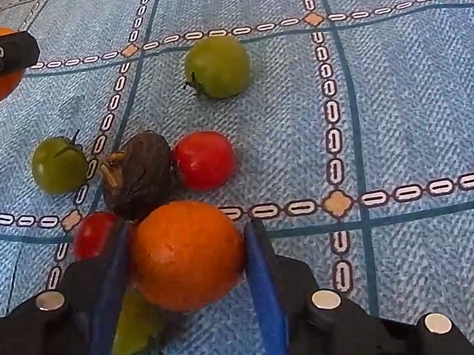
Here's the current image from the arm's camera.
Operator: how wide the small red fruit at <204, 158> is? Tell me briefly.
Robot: The width of the small red fruit at <204, 158> is 1.0 inches.
